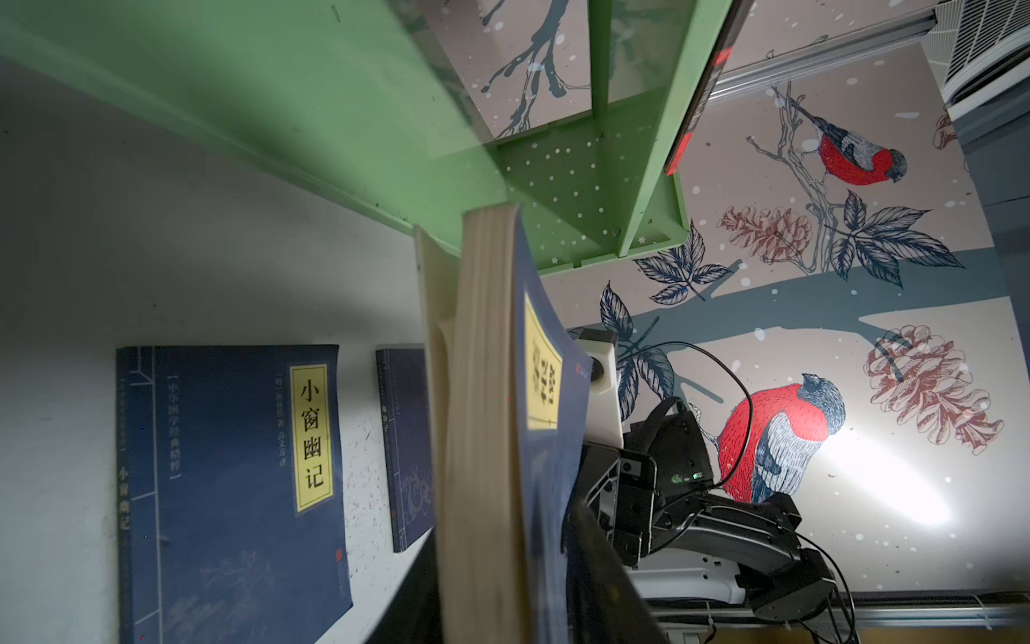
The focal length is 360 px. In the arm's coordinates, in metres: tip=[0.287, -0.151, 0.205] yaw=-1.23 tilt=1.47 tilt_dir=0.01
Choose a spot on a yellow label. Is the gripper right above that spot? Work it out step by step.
Yellow label: pixel (309, 379)
Going straight down, the gripper lands at: (30, 579)
Error right in the picture ~ 0.069 m
Error up in the picture ~ 0.125 m
Picture right, in the arm's axes = (cos(yaw), sin(yaw)) = (cos(-1.23), sin(-1.23)) = (0.334, -0.942)
Picture up, in the arm's axes = (-sin(yaw), cos(yaw)) = (0.942, 0.334)
Move = error right * picture right + error up * picture up = 0.069 * (0.334, -0.942) + 0.125 * (0.942, 0.334) = (0.141, -0.023) m
Goal = tip + move = (0.287, -0.151) + (0.141, -0.023) = (0.428, -0.174) m
Distance to move = sqrt(0.141**2 + (-0.023)**2) = 0.143 m
Lined up (within 0.02 m)? 0.143 >= 0.02, so no
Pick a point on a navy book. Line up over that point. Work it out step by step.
Navy book: pixel (230, 468)
Going straight down, the gripper lands at: (30, 579)
Error right in the picture ~ 0.050 m
Error up in the picture ~ 0.057 m
Picture right, in the arm's axes = (cos(yaw), sin(yaw)) = (cos(-1.23), sin(-1.23)) = (0.334, -0.942)
Picture up, in the arm's axes = (-sin(yaw), cos(yaw)) = (0.942, 0.334)
Move = error right * picture right + error up * picture up = 0.050 * (0.334, -0.942) + 0.057 * (0.942, 0.334) = (0.070, -0.028) m
Goal = tip + move = (0.287, -0.151) + (0.070, -0.028) = (0.357, -0.179) m
Distance to move = sqrt(0.070**2 + (-0.028)**2) = 0.075 m
Lined up before the move (within 0.02 m)? 0.075 >= 0.02, so no
